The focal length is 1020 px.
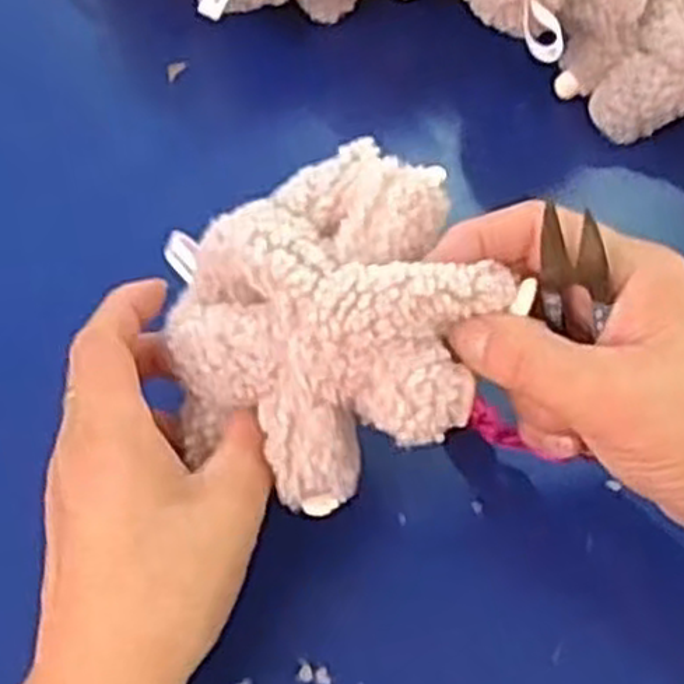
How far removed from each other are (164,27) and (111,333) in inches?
10.38

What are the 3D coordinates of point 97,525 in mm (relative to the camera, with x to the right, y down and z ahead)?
(-80, 60, 331)

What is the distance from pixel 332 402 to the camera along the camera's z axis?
1.138 feet

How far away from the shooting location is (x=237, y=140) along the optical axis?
1.742ft

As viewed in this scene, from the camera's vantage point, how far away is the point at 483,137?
0.505 meters

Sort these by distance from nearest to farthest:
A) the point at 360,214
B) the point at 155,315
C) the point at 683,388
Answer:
1. the point at 683,388
2. the point at 360,214
3. the point at 155,315

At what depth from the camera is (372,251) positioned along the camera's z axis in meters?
0.343

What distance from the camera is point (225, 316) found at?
0.359 m

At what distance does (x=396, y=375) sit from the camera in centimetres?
33.0

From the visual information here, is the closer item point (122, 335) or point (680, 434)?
point (680, 434)

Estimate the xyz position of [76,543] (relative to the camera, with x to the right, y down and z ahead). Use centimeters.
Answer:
(-8.7, 6.6, 33.4)

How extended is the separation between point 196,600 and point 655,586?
16.9cm

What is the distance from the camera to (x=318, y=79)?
1.768ft

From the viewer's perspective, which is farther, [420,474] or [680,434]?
[420,474]

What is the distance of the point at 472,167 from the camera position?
0.499 meters

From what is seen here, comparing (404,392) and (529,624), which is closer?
(404,392)

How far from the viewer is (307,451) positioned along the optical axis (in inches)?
13.73

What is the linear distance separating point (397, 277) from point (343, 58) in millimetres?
252

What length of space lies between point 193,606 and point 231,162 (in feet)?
0.877

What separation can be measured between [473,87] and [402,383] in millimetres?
238

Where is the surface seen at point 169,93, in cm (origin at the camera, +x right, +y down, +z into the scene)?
(-9.2, -13.4, 54.4)

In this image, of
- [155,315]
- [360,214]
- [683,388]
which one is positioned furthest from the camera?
[155,315]
